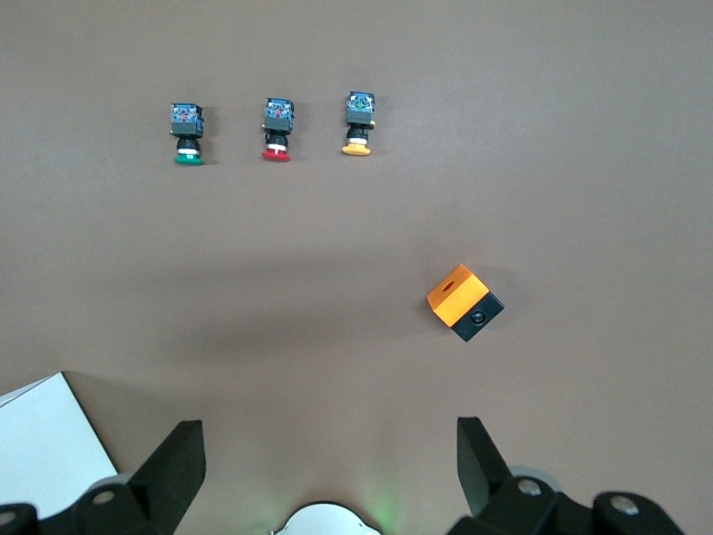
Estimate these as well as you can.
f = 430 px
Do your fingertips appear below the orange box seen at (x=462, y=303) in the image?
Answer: yes
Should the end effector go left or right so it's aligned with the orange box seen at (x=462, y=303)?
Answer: right
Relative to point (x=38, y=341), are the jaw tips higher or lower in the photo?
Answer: lower
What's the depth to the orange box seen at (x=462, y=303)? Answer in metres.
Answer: ~0.569 m
